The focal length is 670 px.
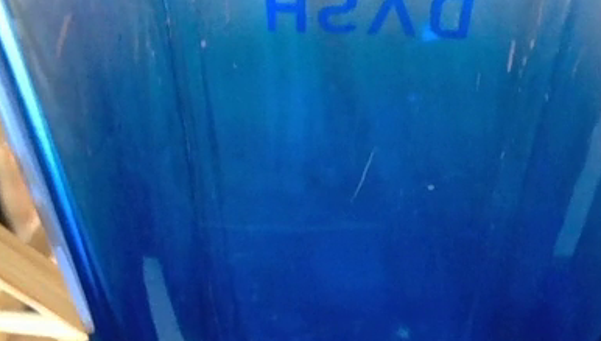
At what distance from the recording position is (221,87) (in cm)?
6.0

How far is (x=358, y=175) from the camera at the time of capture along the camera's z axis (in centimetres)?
6.3

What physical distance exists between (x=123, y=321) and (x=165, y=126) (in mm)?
28

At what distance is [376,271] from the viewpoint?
0.070 meters

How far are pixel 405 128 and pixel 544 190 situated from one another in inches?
0.60

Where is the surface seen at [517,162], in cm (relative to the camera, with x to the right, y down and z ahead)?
(2.0, -0.1, 6.1)

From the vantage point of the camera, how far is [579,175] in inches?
2.44

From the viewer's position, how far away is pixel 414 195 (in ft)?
0.210

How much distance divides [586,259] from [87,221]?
0.169 ft

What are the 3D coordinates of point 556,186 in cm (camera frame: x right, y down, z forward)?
(2.5, 0.1, 6.3)

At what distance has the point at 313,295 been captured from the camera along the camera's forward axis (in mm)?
73

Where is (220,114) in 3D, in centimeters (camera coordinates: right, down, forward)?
(-0.7, -0.5, 6.1)

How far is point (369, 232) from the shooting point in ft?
0.220

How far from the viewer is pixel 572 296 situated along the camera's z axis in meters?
0.071

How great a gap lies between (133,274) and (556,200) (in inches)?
1.77

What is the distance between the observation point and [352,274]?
7.0 cm
